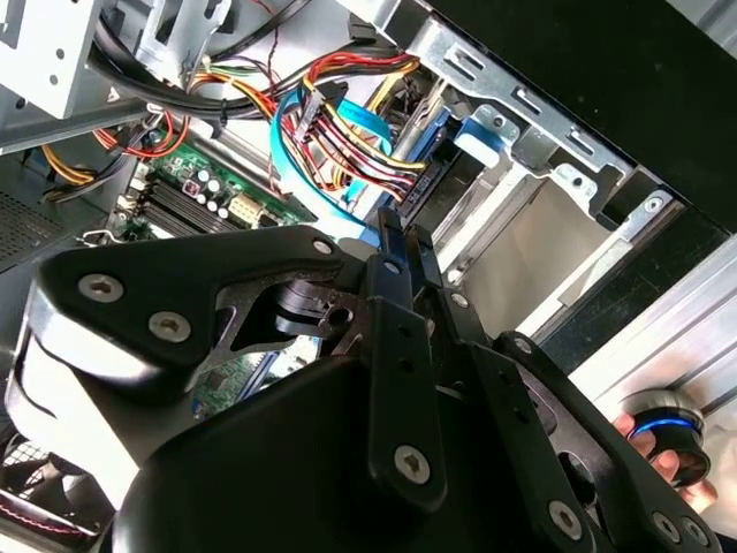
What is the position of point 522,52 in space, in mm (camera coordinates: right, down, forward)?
(45, -65, 132)

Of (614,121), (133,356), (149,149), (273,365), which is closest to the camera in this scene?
(133,356)

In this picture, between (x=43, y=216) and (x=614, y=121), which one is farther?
(x=43, y=216)

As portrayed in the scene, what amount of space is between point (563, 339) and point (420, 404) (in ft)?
0.385

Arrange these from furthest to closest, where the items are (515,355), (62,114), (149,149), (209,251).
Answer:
(149,149), (62,114), (515,355), (209,251)

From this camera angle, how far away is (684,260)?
153mm

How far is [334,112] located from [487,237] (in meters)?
0.202

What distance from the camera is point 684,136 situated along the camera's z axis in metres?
0.136

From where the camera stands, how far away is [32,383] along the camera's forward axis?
0.074 meters

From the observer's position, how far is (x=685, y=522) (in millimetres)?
85

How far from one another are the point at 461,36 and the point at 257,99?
151 mm

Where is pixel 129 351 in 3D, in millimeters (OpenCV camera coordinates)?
(-34, 11, 65)

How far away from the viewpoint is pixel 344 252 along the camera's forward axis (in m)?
0.119

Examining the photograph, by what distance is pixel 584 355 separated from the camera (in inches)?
6.89

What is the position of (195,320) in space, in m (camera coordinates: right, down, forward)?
(-0.028, 0.008, 0.075)

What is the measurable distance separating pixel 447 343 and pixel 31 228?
32.5 centimetres

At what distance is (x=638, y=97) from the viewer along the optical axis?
0.437ft

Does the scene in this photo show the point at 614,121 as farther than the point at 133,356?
Yes

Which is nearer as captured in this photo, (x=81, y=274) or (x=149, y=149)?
(x=81, y=274)

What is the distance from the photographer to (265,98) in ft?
0.837

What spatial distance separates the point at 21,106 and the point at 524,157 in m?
0.215

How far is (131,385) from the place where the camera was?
0.067 metres

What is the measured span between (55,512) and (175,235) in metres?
0.205
